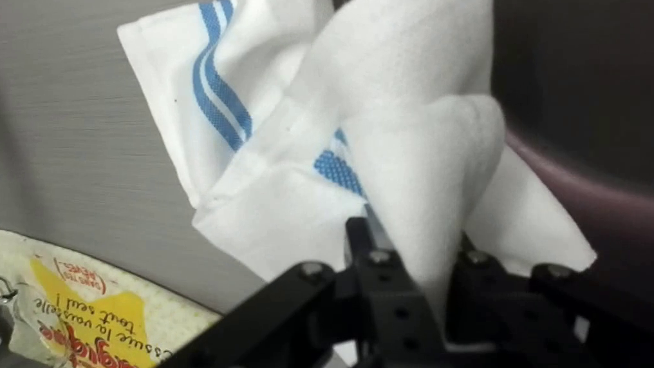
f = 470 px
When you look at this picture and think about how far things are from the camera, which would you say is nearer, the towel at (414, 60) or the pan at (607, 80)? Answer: Out of the towel at (414, 60) and the pan at (607, 80), closest to the camera is the towel.
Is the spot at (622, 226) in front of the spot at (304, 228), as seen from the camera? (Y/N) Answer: N
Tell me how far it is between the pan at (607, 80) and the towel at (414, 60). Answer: Going straight from the pan at (607, 80) to the towel at (414, 60) covers 5.8 in.
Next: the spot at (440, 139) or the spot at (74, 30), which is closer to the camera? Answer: The nearer to the camera, of the spot at (440, 139) and the spot at (74, 30), is the spot at (440, 139).
